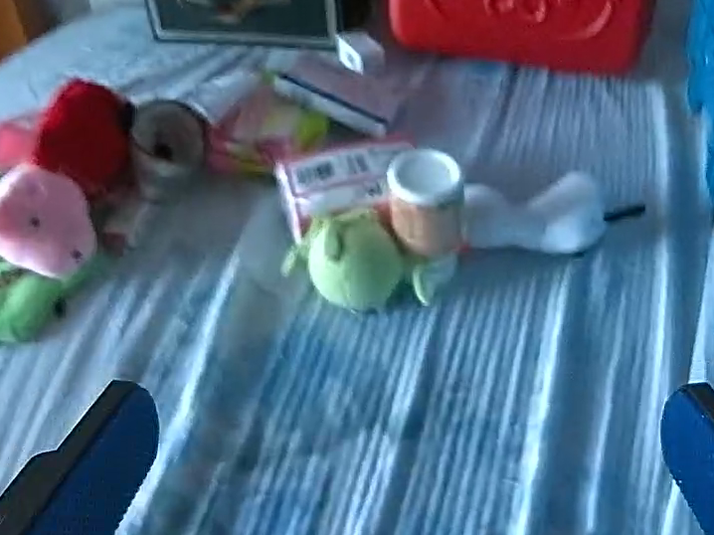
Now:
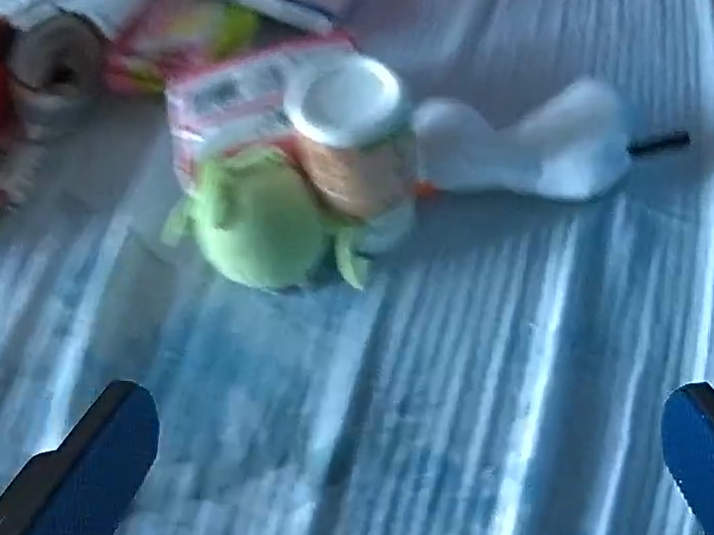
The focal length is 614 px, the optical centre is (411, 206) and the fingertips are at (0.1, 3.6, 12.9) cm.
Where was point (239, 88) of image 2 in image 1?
[334, 168]
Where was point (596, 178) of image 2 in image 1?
[582, 238]
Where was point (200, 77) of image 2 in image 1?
[301, 159]
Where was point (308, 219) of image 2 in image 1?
[392, 258]
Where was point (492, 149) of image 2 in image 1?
[512, 217]
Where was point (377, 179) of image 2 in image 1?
[443, 231]
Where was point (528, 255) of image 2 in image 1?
[536, 289]
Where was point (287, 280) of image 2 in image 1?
[371, 304]
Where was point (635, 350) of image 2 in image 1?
[612, 350]
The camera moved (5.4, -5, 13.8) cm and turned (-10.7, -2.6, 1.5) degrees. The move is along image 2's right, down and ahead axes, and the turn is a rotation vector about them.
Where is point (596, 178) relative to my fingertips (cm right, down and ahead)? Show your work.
Same point in image 1: (582, 238)
Lens distortion: small
Corrected for the turn = (582, 238) rotated by (10.7, 2.6, -1.5) degrees = (613, 117)
Parallax in y = 117 - 178 = -61 px
Pixels from centre = 117 - 206 = -89 px
Depth = (focal length * move down - pixels from centre * move ahead) / parallax = (614 * (-5) - (-89) * 13.8) / (-61) = (-3070 - (-1228.2)) / (-61) = -1841.8 / (-61) = 30.2 cm
Right of the camera: about 9.4 cm
Down from the camera: about -1.4 cm
Offset = (right, down, depth) - fingertips = (9.4, -1.4, 30.2) - (0.1, 3.6, 12.9) = (9.3, -5.0, 17.3) cm
Between the fingers? no
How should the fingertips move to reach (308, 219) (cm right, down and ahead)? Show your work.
Same point in image 1: (392, 258)
Lens distortion: small
Corrected for the turn = (392, 258) rotated by (10.7, 2.6, -1.5) degrees = (420, 143)
Parallax in x = 420 - 308 = 112 px
Pixels from centre = 420 - 411 = 9 px
Depth = (focal length * move right - pixels from centre * move ahead) / parallax = (614 * 5.4 - 9 * 13.8) / 112 = (3315.6 - 124.2) / 112 = 3191.4 / 112 = 28.5 cm
Right of the camera = (x - centre x) * depth / focal length = (308 - 411) * 28.5 / 614 = -4.8 cm
Down from the camera = (y - centre y) * depth / focal length = (219 - 206) * 28.5 / 614 = 0.6 cm
Offset = (right, down, depth) - fingertips = (-4.8, 0.6, 28.5) - (0.1, 3.6, 12.9) = (-4.9, -3.0, 15.6) cm
Between the fingers? no
